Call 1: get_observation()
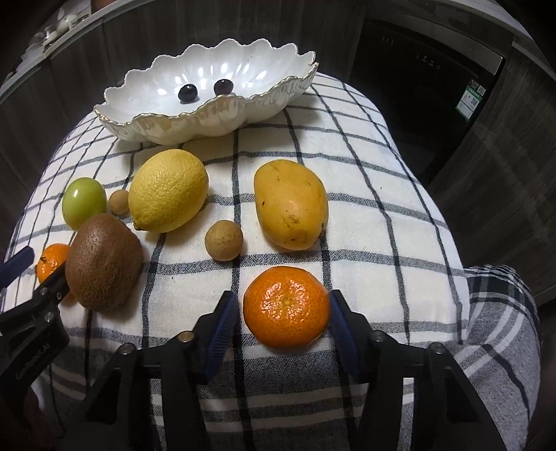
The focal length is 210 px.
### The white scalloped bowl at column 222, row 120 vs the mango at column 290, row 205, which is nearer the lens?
mango

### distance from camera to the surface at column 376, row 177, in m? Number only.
0.192

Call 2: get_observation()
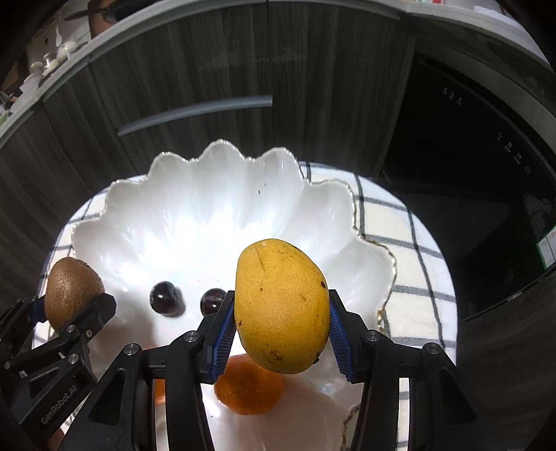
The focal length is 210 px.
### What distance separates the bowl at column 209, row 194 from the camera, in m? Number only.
0.203

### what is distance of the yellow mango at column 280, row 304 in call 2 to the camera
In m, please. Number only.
0.089

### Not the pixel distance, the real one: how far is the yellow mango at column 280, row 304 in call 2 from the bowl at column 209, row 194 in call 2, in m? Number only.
0.154

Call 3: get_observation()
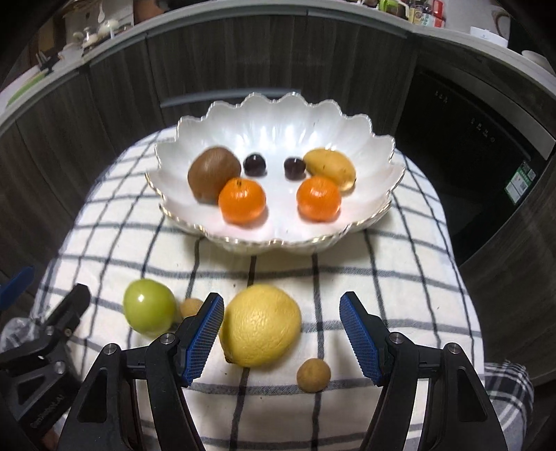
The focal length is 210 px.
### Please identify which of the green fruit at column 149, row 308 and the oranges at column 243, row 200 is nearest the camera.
green fruit

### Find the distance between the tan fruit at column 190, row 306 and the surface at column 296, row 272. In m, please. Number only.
0.101

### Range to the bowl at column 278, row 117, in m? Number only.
0.305

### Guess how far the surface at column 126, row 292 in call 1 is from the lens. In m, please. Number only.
0.114

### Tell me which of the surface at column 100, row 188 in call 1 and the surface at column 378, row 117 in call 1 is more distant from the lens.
surface at column 378, row 117 in call 1

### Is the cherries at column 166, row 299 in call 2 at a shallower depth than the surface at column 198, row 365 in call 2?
no

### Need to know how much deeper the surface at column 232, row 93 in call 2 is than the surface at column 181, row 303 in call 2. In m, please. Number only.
0.350

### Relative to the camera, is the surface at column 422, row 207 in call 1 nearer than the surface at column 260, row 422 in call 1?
no

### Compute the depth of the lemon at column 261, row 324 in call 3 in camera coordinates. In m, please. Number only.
0.125

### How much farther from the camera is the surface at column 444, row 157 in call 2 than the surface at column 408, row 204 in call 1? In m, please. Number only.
0.413

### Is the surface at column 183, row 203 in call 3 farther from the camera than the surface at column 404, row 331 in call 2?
yes

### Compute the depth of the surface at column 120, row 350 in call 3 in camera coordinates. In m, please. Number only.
0.060

